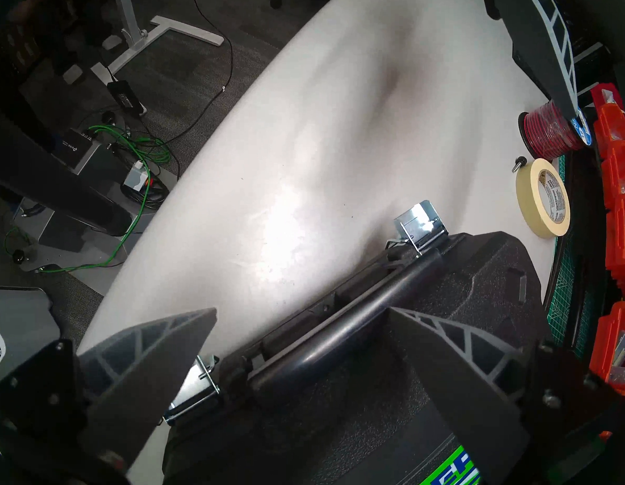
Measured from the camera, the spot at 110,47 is 102 centimeters away.
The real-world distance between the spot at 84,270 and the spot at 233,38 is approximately 135 centimeters.
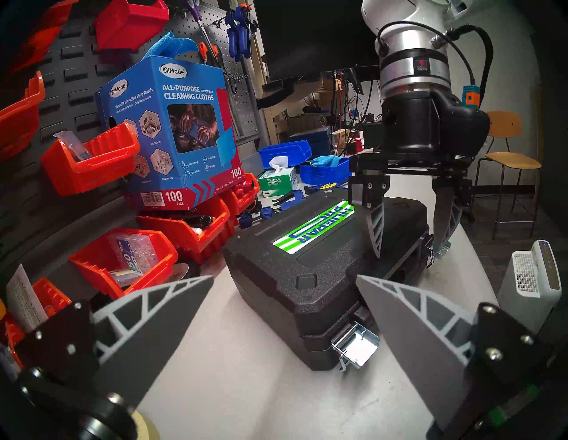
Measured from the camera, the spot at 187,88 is 32 centimeters away.
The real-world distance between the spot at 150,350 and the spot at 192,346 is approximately 29 centimeters.
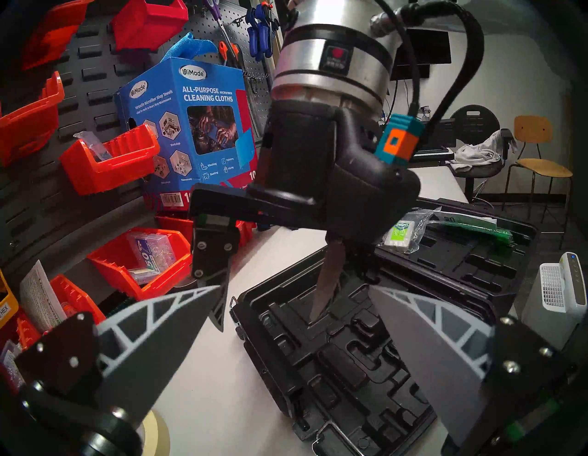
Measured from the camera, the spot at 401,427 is 16 centimeters away.
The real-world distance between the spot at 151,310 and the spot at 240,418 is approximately 23 centimeters.
